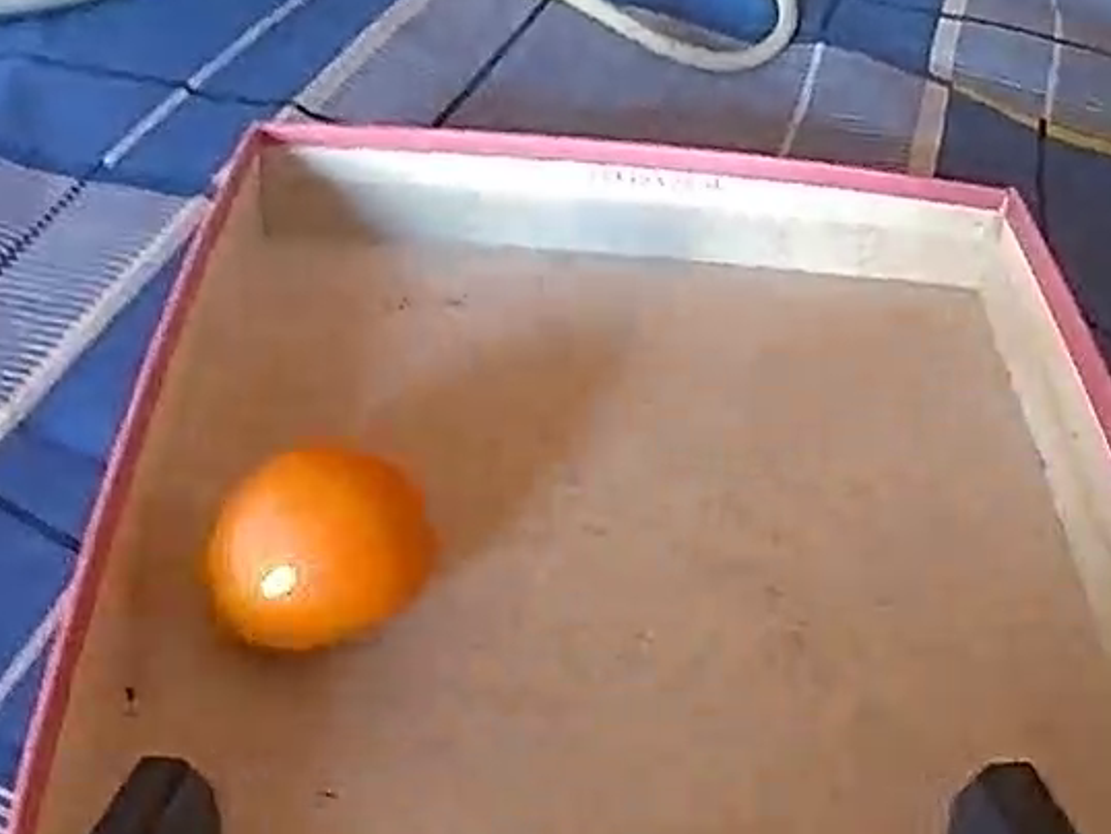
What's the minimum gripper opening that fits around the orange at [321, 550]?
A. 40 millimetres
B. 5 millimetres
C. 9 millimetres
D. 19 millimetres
A
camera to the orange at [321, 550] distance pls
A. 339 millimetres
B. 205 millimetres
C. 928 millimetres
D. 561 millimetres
B
